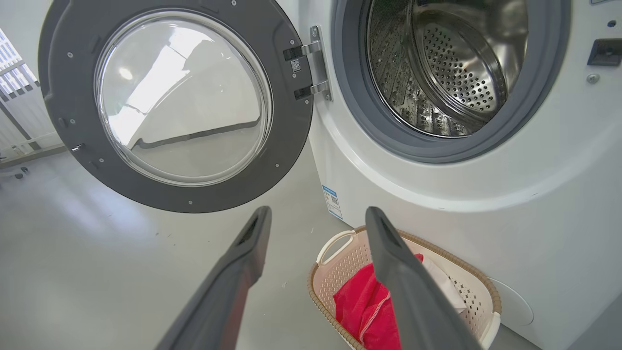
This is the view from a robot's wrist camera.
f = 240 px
In this picture, how far from the camera is the basket near (x=340, y=276)?
approximately 54.2 cm
what is distance of the spot at pixel (x=181, y=326) to the camera
approximately 5.9 cm
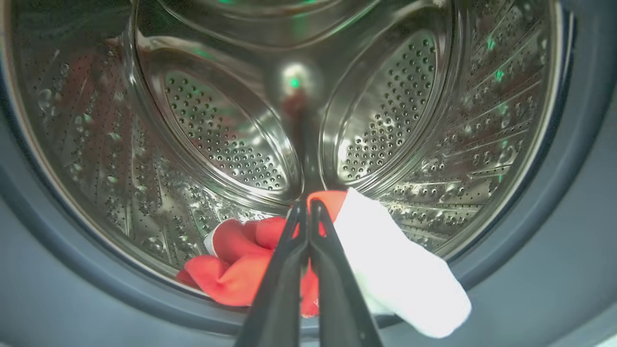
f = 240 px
In this picture, how far from the camera is the spot at pixel (x=129, y=265)?
approximately 20.2 cm
what is distance of the spot at pixel (x=152, y=325) to the camera
approximately 18.5 cm
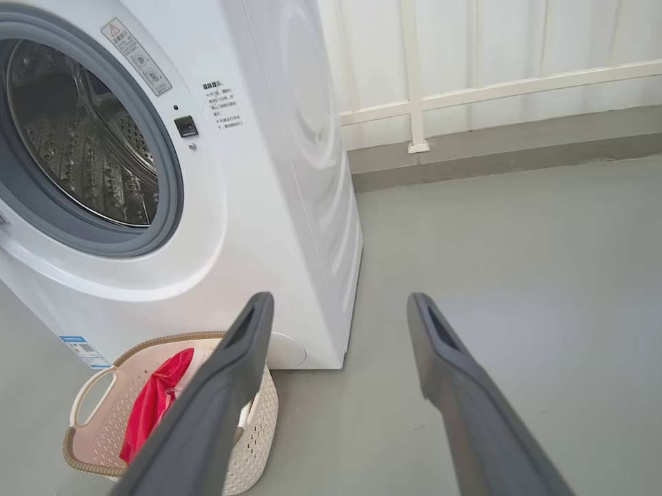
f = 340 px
In this picture, how far from the camera is the white railing near (x=511, y=89)?
approximately 119.5 cm
what is distance of the spot at pixel (x=123, y=263) to the camera
approximately 56.8 cm
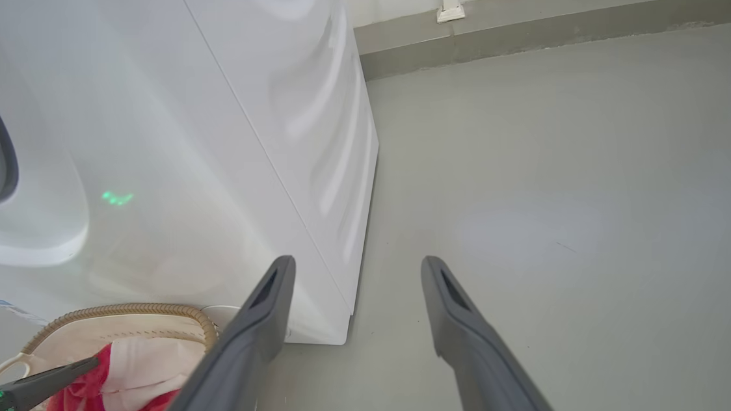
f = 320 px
In this picture, how far from the camera is the spot at pixel (x=508, y=47)?
approximately 89.7 cm
what is distance of the basket near (x=127, y=312) to the camera
approximately 36.8 cm
